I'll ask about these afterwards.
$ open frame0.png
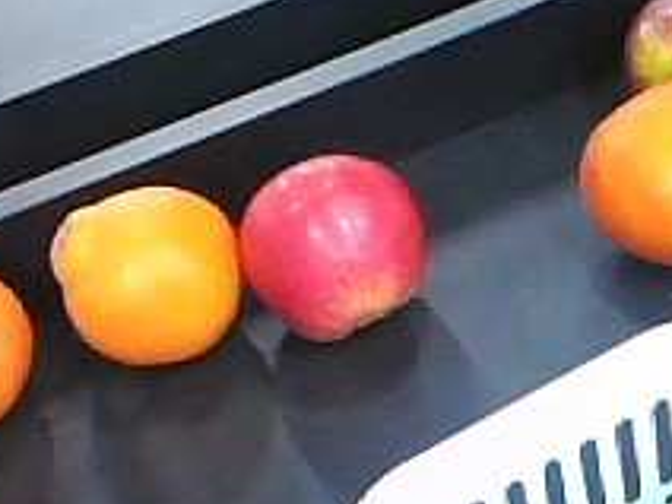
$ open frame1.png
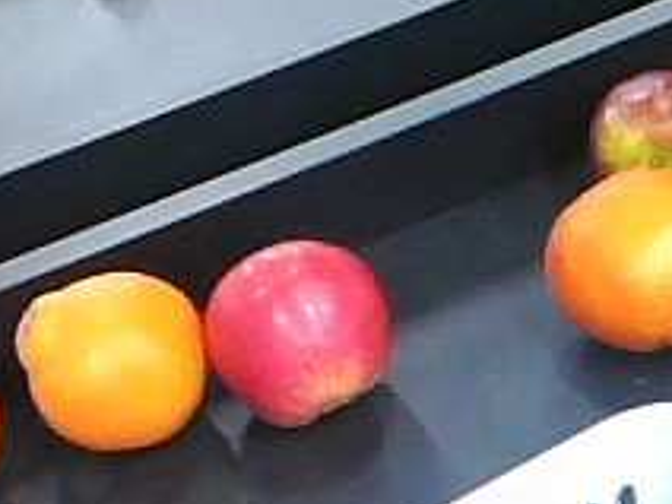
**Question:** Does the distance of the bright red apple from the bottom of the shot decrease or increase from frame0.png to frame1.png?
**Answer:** decrease

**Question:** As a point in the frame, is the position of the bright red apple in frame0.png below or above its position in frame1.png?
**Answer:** above

